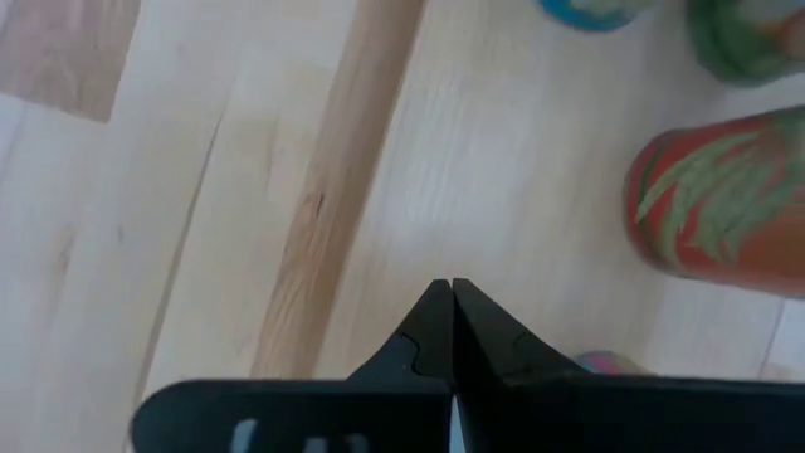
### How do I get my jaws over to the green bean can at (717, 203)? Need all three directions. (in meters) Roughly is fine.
Right 0.10m, up 0.01m, forward 0.04m

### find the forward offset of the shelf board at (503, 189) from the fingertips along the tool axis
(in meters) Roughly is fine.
~0.08m

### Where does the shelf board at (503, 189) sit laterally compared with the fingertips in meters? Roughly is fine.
Right 0.03m

